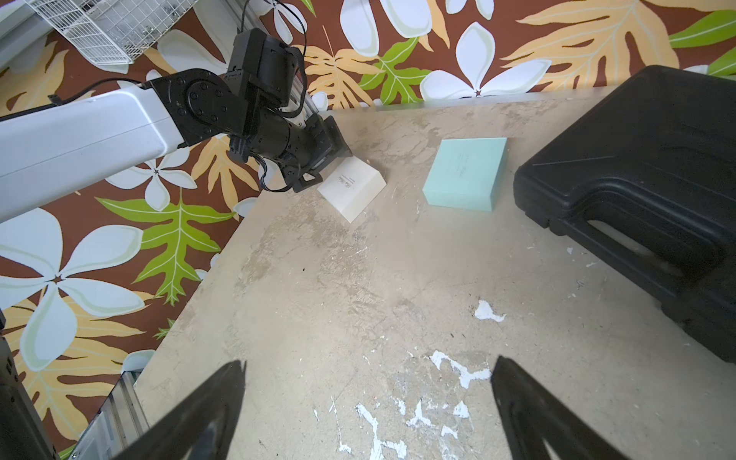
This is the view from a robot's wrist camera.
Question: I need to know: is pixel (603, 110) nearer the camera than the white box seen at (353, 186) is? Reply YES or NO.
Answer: YES

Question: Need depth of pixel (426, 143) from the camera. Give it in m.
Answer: around 0.469 m

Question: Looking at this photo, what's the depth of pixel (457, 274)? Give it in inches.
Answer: around 13.0 in

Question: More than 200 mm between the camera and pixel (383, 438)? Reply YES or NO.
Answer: YES

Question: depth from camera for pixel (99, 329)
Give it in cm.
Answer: around 50.4 cm

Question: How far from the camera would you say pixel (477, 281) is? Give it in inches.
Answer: around 12.4 in

